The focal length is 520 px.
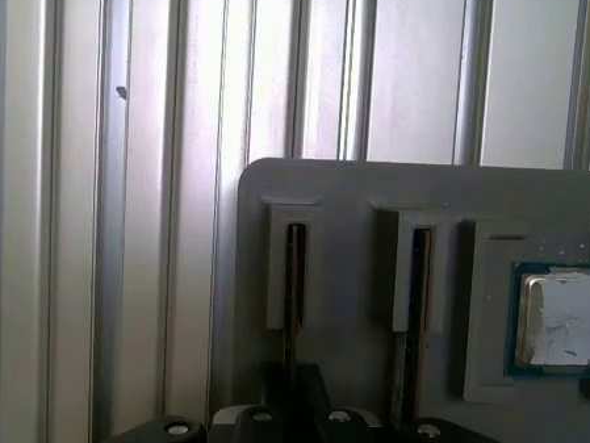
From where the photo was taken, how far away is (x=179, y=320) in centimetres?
17.1

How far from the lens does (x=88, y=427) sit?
0.555 feet

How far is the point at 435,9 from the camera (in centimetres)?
17.7

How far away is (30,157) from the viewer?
0.162 metres

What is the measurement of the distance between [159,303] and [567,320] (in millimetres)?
130

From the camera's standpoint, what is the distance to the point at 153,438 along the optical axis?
10.3cm

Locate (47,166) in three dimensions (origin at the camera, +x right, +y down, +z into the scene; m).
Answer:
(-0.081, -0.018, 0.163)

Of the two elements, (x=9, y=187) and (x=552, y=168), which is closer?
(x=9, y=187)

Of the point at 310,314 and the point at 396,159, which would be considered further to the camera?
the point at 396,159

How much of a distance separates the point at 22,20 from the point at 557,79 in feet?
0.581

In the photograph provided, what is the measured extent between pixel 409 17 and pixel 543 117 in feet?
0.186

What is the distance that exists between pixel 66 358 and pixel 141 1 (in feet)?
0.392

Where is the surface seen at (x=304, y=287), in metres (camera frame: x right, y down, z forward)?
(0.002, 0.019, 0.152)

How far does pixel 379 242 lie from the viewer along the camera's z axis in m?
0.165

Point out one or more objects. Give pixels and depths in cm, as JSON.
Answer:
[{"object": "ribbed metal table", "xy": [29, 180], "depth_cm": 16.3}, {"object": "grey parts holder", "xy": [356, 188], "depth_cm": 16.7}, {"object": "square silver-topped processor chip", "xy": [567, 318], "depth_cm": 16.6}, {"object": "ram", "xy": [295, 291], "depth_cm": 15.4}]

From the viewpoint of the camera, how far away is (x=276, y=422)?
11.4 centimetres

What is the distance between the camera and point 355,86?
174 millimetres
